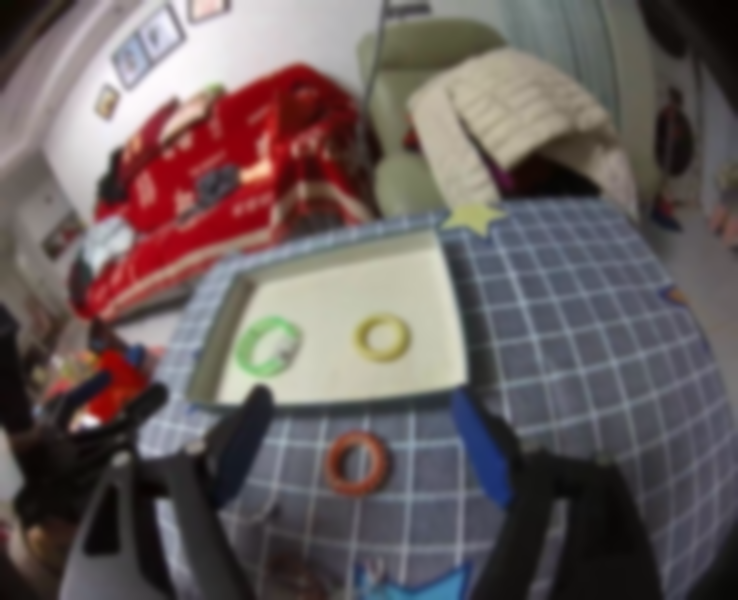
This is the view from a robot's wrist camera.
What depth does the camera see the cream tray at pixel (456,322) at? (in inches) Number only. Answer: 9.4
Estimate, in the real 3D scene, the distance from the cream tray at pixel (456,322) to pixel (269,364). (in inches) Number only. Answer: 7.8
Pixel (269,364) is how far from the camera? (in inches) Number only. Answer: 11.7
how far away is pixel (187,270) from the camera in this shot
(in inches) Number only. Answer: 46.0
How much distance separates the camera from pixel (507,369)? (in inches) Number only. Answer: 8.6
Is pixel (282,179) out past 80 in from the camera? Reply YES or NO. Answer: NO
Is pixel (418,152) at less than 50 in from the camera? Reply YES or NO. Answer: YES
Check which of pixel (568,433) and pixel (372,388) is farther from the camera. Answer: pixel (372,388)
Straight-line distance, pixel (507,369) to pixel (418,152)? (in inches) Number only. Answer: 29.5
